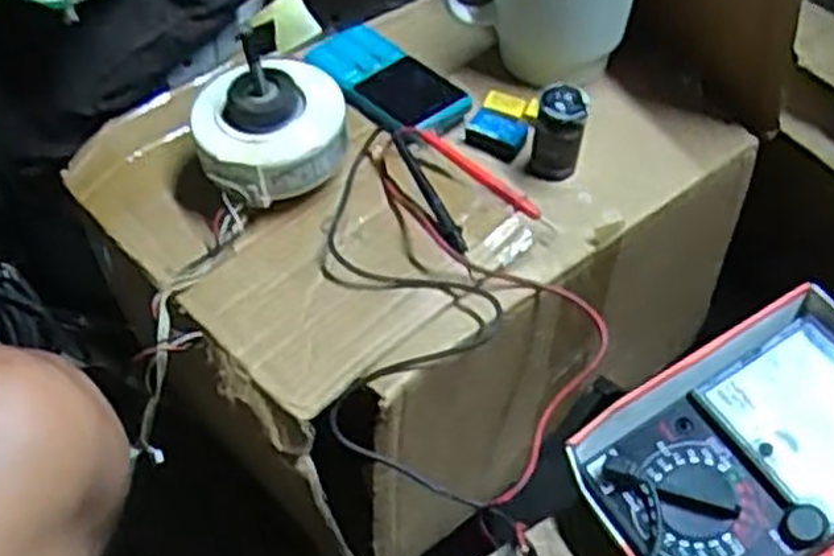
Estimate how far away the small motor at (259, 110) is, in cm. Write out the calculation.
Endpoints: (203, 87), (335, 175)
Actual size ≈ 9.2 cm
Size in pixels = √((335 − 203)² + (175 − 87)²) = 159 px
Focal length ≈ 940 px
Distance from the camera = focal length × actual size / size in pixels = 940 × 9.2 / 159 = 54.4 cm
